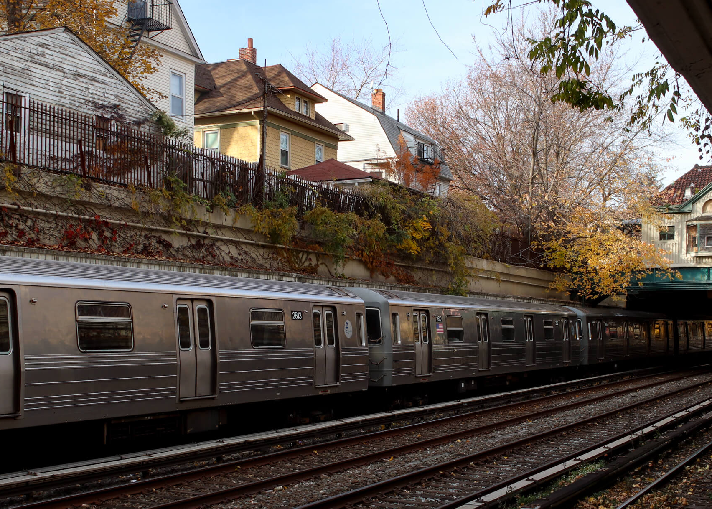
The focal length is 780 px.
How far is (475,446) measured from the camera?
489 inches

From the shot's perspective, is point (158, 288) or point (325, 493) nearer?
point (325, 493)

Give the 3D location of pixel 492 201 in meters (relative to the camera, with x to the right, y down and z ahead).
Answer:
(6.74, -2.61, 38.39)

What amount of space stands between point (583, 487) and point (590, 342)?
19.5 metres

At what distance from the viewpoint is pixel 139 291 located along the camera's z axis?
11.1m

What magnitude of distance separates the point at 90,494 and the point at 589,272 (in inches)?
1156

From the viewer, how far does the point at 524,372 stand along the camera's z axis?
23092 mm

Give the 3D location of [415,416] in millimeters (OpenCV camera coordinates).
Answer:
(1238, 3395, 16270)

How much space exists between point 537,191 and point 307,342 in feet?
77.2

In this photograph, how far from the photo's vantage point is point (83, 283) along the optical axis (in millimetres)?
10316

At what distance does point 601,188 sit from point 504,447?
24.3 m

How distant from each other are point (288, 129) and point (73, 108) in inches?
692

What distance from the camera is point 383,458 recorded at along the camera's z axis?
11305 mm

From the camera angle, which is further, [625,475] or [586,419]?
[586,419]

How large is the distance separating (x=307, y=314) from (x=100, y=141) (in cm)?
599

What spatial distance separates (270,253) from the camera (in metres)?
20.2

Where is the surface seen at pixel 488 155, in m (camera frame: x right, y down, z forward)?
(6.34, -4.74, 37.30)

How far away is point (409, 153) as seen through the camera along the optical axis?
1364 inches

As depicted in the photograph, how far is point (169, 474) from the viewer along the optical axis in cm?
960

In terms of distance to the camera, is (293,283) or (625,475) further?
(293,283)

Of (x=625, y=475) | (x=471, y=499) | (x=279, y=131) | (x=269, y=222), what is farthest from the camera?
(x=279, y=131)

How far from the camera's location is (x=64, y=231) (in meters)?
14.9

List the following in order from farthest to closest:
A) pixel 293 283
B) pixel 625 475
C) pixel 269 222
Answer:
pixel 269 222 → pixel 293 283 → pixel 625 475
